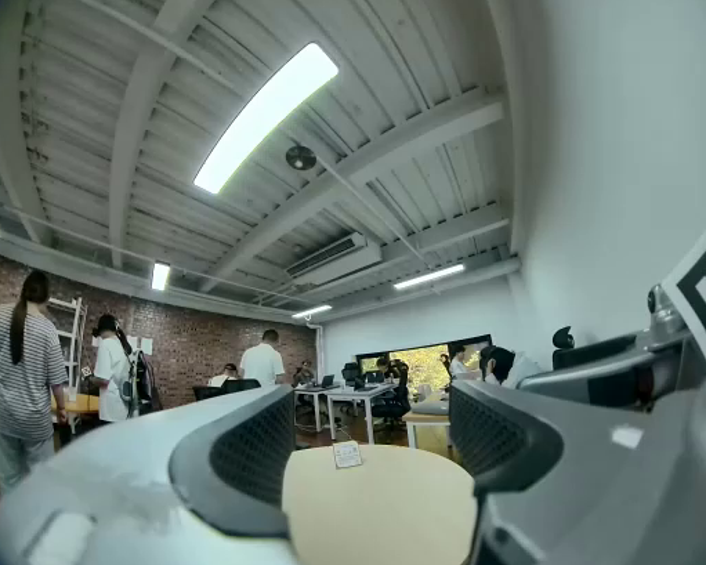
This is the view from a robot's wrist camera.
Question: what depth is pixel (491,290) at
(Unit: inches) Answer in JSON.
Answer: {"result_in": 142.2}

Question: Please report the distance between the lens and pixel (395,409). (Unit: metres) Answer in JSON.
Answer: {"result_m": 2.594}

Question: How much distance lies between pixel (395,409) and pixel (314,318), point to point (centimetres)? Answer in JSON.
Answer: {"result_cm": 342.8}

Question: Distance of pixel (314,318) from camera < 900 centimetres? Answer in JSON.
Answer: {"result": true}

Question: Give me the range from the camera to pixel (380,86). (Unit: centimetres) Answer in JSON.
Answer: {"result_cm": 113.0}

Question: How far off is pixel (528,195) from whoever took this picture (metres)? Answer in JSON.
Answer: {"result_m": 1.572}

